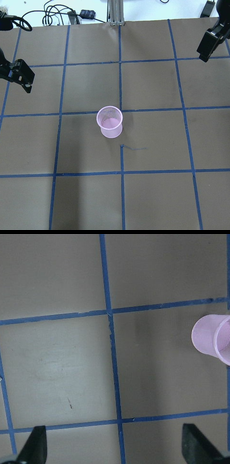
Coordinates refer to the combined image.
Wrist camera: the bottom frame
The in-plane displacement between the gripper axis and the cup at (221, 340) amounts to 0.243 metres to the right and 0.044 metres up.
